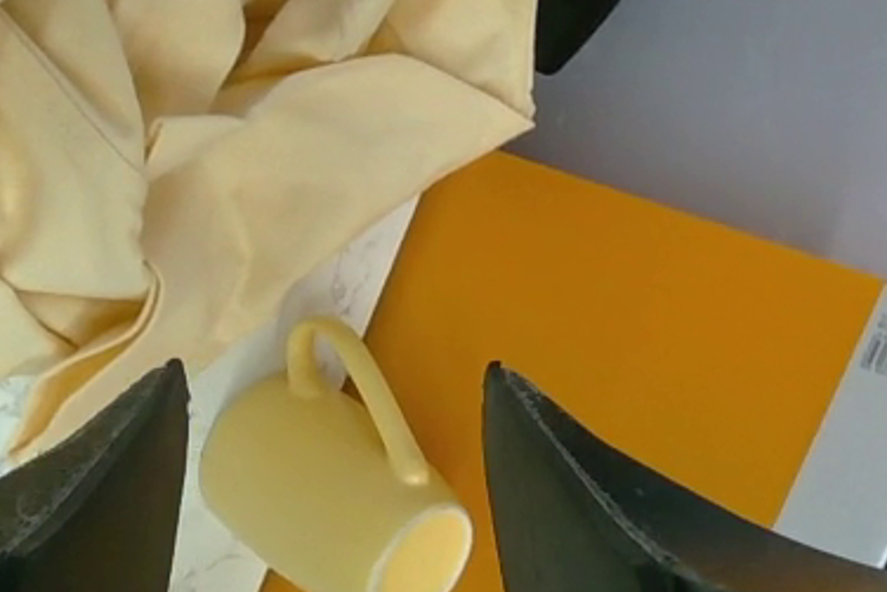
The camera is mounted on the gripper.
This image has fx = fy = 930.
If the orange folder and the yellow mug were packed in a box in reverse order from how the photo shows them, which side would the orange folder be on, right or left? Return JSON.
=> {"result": "left"}
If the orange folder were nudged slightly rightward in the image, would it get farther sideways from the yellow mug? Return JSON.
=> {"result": "yes"}
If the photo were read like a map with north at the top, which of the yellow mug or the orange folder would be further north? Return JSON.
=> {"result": "the orange folder"}
